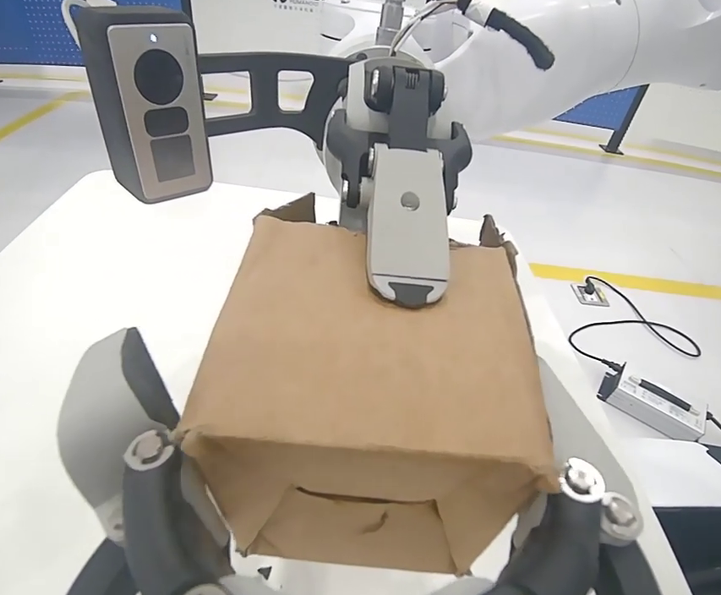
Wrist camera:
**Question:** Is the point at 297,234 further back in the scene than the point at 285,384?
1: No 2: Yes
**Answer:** 2

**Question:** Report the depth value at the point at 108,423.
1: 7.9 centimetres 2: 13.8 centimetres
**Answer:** 1

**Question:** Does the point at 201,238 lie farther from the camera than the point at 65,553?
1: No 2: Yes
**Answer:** 2

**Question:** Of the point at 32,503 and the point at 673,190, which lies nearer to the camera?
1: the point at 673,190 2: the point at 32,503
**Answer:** 2

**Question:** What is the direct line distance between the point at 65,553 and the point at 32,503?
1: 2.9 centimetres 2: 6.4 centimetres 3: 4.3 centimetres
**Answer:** 3

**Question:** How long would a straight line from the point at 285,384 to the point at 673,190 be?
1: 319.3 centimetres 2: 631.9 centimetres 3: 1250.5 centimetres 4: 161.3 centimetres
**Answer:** 1

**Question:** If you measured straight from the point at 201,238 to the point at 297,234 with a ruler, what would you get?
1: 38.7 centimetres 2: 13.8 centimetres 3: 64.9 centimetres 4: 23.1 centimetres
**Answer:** 1

